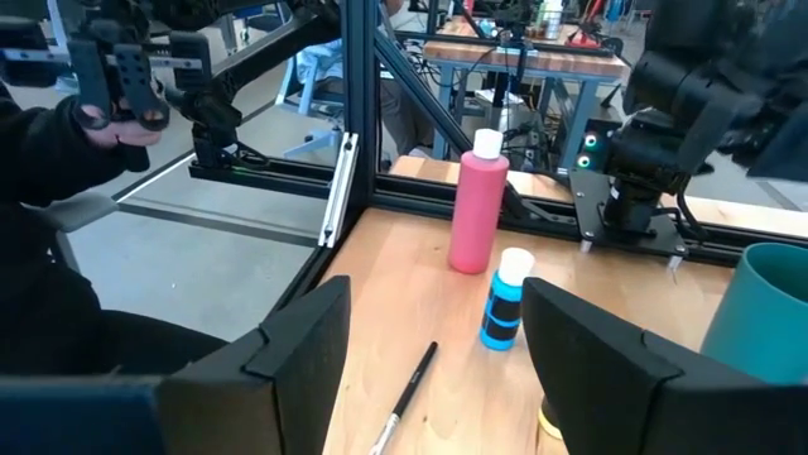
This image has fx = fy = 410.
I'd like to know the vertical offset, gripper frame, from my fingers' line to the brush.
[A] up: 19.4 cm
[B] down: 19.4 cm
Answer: B
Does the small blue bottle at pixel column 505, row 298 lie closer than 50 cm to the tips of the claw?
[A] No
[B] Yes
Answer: B
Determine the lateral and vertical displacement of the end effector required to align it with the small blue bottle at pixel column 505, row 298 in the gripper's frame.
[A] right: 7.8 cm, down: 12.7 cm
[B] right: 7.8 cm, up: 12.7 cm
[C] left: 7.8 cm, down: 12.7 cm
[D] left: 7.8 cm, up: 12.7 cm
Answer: A
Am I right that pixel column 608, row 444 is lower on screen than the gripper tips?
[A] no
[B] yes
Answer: B
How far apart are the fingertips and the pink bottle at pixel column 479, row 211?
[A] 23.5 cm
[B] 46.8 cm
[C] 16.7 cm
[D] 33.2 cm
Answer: D
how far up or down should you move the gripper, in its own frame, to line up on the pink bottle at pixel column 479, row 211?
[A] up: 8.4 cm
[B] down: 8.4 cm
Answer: B
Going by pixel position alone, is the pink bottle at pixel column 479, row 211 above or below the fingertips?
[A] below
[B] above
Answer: B
